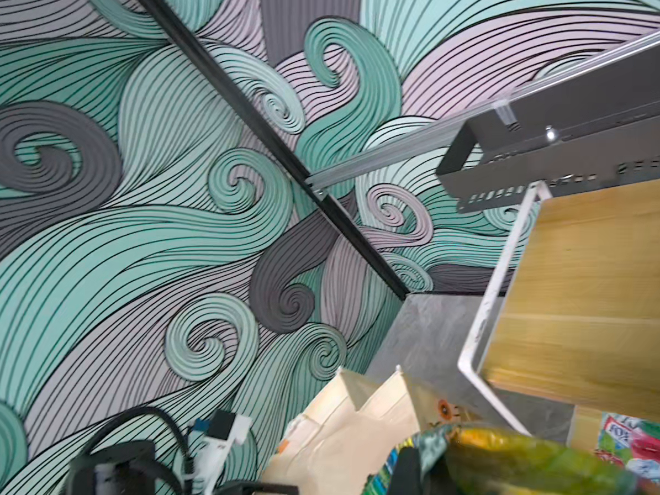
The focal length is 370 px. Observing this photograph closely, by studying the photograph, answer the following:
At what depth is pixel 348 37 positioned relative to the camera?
1.909 ft

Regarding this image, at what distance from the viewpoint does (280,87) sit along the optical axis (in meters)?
0.765

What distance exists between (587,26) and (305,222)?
685 millimetres

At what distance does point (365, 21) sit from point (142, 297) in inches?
23.01

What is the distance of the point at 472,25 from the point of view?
17.56 inches

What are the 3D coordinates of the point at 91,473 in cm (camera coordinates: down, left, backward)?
(20.5, 22.1, -42.3)

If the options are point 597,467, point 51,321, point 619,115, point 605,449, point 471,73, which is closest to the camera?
point 597,467

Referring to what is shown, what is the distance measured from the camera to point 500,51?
1.459 feet

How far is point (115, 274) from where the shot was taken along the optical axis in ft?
2.448

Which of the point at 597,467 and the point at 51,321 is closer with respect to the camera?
the point at 597,467

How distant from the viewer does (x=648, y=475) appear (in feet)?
0.830

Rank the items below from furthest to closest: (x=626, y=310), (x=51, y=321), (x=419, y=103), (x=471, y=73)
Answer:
(x=51, y=321)
(x=419, y=103)
(x=471, y=73)
(x=626, y=310)

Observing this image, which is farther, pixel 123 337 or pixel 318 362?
pixel 318 362

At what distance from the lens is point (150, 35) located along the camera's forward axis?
2.608ft

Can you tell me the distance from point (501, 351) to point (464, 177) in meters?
0.212

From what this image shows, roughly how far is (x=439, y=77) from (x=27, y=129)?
638 millimetres

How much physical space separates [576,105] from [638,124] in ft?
0.491

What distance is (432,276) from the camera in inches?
36.63

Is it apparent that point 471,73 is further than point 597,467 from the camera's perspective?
Yes

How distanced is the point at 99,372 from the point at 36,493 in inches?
6.69

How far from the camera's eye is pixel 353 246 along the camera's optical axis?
39.42 inches

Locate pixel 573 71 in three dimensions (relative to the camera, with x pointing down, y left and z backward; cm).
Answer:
(-18.9, -27.6, -37.5)

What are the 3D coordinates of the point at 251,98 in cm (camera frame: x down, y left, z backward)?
(-29.3, 15.0, -84.4)
